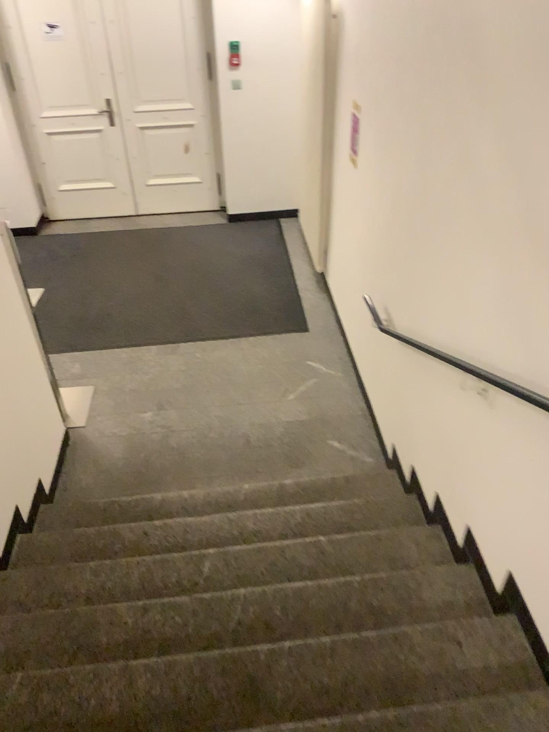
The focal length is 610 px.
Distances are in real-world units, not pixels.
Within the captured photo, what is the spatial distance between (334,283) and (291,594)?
2.81 metres

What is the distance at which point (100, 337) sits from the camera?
4.56 meters

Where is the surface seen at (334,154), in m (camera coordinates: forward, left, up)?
(4.30, -0.43, 1.45)

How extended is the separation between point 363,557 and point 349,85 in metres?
2.70

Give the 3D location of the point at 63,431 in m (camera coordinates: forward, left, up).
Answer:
(3.79, 1.32, -0.46)

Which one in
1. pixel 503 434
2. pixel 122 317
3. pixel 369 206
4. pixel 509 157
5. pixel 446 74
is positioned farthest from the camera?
pixel 122 317

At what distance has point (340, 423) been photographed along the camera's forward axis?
3.82 m

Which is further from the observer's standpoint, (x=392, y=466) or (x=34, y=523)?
(x=392, y=466)

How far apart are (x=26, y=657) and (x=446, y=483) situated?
168 centimetres

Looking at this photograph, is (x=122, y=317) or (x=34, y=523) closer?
(x=34, y=523)

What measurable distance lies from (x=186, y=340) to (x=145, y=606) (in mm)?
2518

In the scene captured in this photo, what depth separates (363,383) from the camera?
385 centimetres

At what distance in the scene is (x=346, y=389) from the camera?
4.10m

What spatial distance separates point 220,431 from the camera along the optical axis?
3785 millimetres

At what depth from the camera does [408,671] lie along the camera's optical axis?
183cm

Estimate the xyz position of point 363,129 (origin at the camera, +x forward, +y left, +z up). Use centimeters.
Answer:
(321, -48, 122)

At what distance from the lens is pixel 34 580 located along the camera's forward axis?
8.27ft

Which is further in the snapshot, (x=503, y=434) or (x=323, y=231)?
(x=323, y=231)

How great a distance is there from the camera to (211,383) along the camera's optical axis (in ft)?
13.7

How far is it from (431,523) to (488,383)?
0.96 meters

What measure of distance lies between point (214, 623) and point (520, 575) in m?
1.05

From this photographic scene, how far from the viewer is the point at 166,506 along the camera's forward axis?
3.10 m

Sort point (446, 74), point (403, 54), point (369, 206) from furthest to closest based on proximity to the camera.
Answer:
1. point (369, 206)
2. point (403, 54)
3. point (446, 74)
